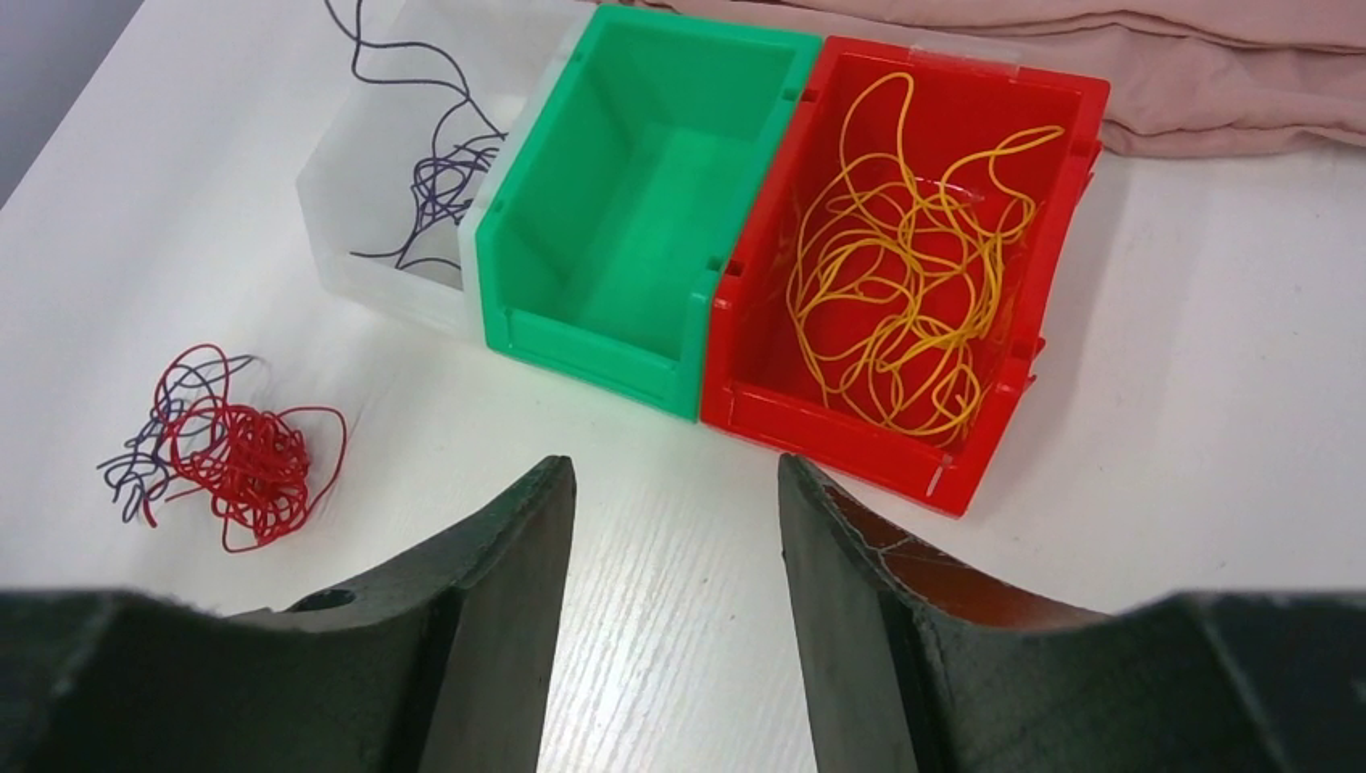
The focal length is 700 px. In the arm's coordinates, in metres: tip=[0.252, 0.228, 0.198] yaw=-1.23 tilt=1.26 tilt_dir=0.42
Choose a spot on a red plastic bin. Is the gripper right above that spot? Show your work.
Red plastic bin: at (967, 89)
Going straight down, the gripper lands at: (776, 565)
Error right in the image ≈ 0.099 m
Error up in the image ≈ 0.187 m
Image right, in the arm's axes = (cos(yaw), sin(yaw)) = (cos(-1.23), sin(-1.23)) = (0.334, -0.942)
Image up, in the arm's axes = (-sin(yaw), cos(yaw)) = (0.942, 0.334)
Move = error right * image right + error up * image up = 0.099 * (0.334, -0.942) + 0.187 * (0.942, 0.334) = (0.209, -0.031) m
New position = tip + move = (0.252, 0.228) + (0.209, -0.031) = (0.461, 0.197) m
Distance to move = sqrt(0.209^2 + (-0.031)^2) = 0.211 m
Lined up (within 0.02 m)? 0.211 >= 0.02, so no
